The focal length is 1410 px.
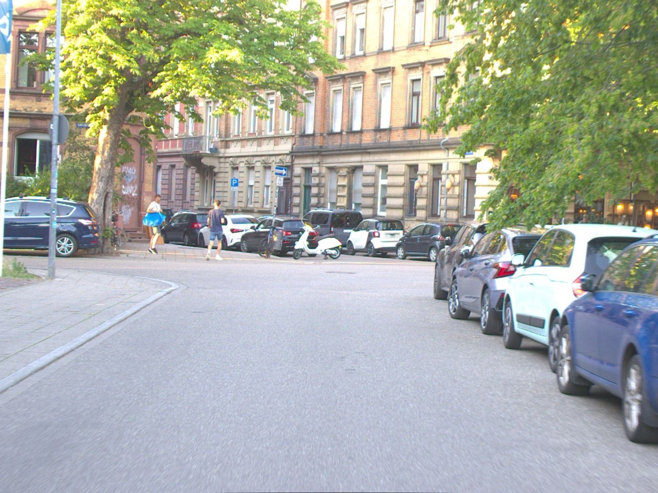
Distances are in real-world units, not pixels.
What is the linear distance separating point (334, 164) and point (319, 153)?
126 centimetres

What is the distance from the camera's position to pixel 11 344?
1548cm

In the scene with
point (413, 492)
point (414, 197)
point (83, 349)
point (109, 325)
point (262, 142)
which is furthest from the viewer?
point (262, 142)

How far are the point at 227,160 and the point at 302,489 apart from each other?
72093 millimetres

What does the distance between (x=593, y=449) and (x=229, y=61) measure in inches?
1185

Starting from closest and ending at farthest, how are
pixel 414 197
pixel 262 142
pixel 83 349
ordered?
pixel 83 349
pixel 414 197
pixel 262 142

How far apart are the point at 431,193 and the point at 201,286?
32.5 metres

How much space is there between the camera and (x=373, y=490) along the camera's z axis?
26.1 ft

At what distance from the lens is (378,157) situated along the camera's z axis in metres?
64.2

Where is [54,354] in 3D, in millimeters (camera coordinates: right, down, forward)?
(-2861, 1118, 14680)

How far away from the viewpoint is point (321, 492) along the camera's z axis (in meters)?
7.95

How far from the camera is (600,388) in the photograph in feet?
40.3

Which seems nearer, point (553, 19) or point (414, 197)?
point (553, 19)

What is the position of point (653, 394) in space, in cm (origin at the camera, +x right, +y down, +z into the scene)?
(219, 100, 953)

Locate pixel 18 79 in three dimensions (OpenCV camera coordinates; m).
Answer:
(-11.35, -6.07, 51.46)

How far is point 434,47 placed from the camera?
2356 inches

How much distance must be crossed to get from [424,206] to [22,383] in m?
49.2

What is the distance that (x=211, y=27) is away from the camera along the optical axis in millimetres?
40458

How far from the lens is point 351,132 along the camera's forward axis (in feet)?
219

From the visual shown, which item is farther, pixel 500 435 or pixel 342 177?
pixel 342 177

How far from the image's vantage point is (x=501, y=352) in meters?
16.6

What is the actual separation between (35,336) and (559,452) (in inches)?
336

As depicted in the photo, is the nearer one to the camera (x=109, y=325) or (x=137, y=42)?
(x=109, y=325)
